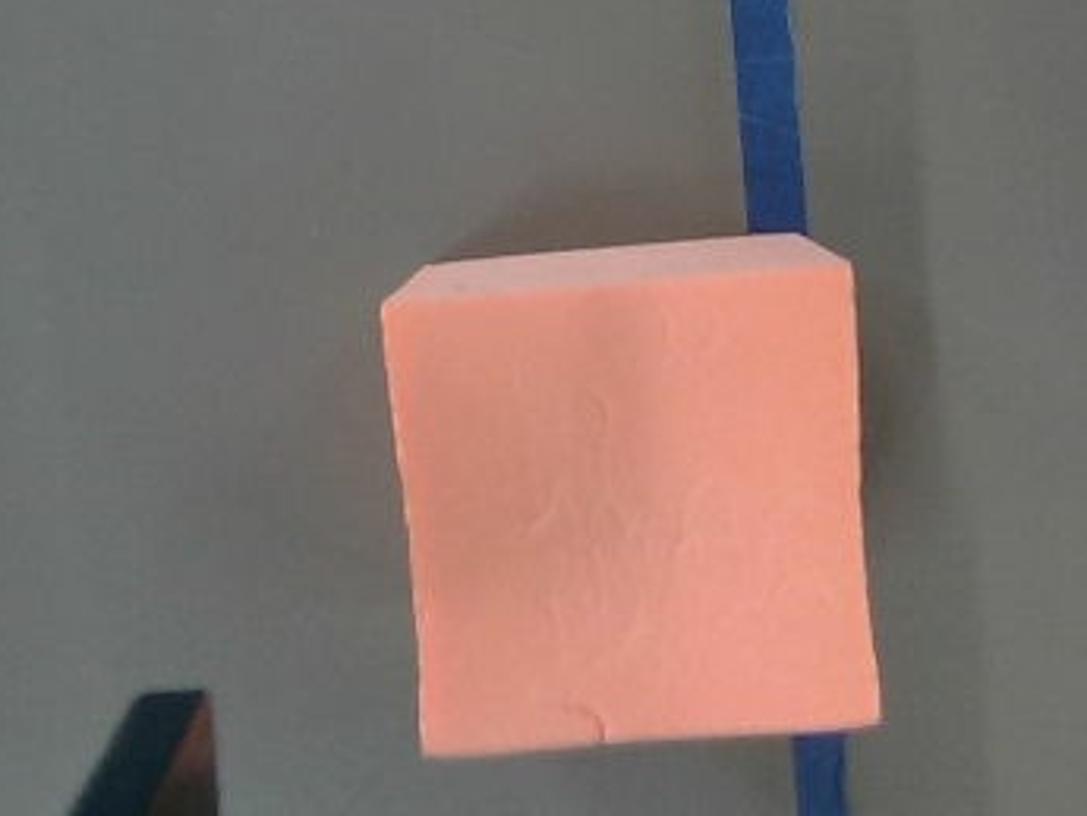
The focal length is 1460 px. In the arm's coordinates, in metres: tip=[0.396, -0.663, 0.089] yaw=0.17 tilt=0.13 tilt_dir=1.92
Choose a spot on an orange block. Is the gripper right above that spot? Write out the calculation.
Orange block: pixel (628, 496)
Going straight down, the gripper lands at: (643, 649)
Error right in the image ≈ -0.002 m
Error up in the image ≈ 0.021 m
Image right, in the arm's axes = (cos(yaw), sin(yaw)) = (cos(0.17), sin(0.17)) = (0.986, 0.169)
Image up, in the arm's axes = (-sin(yaw), cos(yaw)) = (-0.169, 0.986)
Move = error right × image right + error up × image up = -0.002 × (0.986, 0.169) + 0.021 × (-0.169, 0.986) = (-0.006, 0.020) m
New position = tip + move = (0.396, -0.663) + (-0.006, 0.020) = (0.390, -0.643) m
Distance to move = √((-0.006)² + 0.020²) = 0.021 m
Lined up (within 0.02 m)? 0.021 ≥ 0.02, so no
